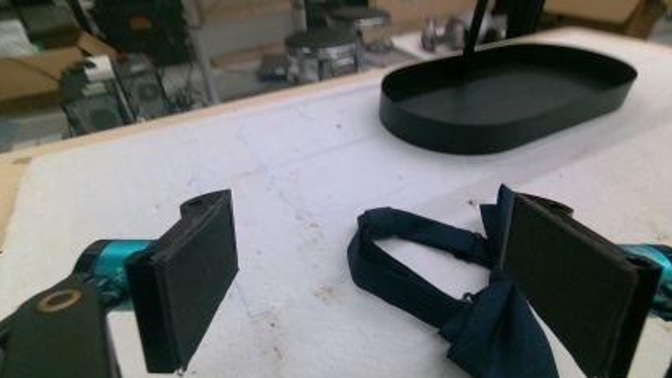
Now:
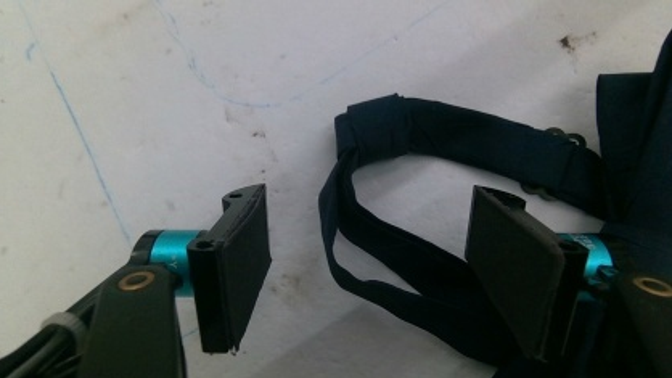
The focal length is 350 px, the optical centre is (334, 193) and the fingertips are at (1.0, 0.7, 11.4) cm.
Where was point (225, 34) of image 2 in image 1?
[300, 185]
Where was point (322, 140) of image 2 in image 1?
[349, 230]
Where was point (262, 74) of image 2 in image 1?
[318, 202]
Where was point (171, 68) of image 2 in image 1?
[269, 195]
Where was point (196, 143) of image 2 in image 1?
[278, 226]
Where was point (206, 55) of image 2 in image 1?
[289, 192]
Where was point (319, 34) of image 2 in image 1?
[349, 189]
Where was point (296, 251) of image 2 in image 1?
[331, 276]
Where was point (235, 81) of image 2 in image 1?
[303, 203]
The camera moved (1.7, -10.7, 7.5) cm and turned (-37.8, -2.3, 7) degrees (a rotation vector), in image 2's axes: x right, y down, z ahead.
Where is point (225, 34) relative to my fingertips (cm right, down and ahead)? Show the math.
In image 1: (300, 185)
Lens distortion: small
Without the rotation = (300, 185) rotated by (37.8, 2.3, -7) degrees = (289, -85)
Parallax in y = -85 - 34 = -119 px
Pixels from centre = -85 - 193 = -278 px
Depth = (focal length * move down - pixels from centre * move ahead) / parallax = (350 * (-10.7) - (-278) * 7.5) / (-119) = (-3745 - (-2085)) / (-119) = -1660 / (-119) = 13.9 cm
Right of the camera = (x - centre x) * depth / focal length = (225 - 334) * 13.9 / 350 = -4.3 cm
Down from the camera = (y - centre y) * depth / focal length = (34 - 193) * 13.9 / 350 = -6.3 cm
Offset = (right, down, depth) - fingertips = (-4.3, -6.3, 13.9) - (1.0, 0.7, 11.4) = (-5.3, -7.0, 2.5) cm
If I closed now, would that point be between the fingertips? no
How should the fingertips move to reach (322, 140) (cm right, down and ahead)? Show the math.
In image 1: (349, 230)
Lens distortion: small
Without the rotation = (349, 230) rotated by (37.8, 2.3, -7) degrees = (356, -27)
Parallax in y = -27 - 140 = -167 px
Pixels from centre = -27 - 193 = -220 px
Depth = (focal length * move down - pixels from centre * move ahead) / parallax = (350 * (-10.7) - (-220) * 7.5) / (-167) = (-3745 - (-1650)) / (-167) = -2095 / (-167) = 12.5 cm
Right of the camera = (x - centre x) * depth / focal length = (322 - 334) * 12.5 / 350 = -0.4 cm
Down from the camera = (y - centre y) * depth / focal length = (140 - 193) * 12.5 / 350 = -1.9 cm
Offset = (right, down, depth) - fingertips = (-0.4, -1.9, 12.5) - (1.0, 0.7, 11.4) = (-1.4, -2.6, 1.1) cm
If I closed now, would that point be between the fingertips? no
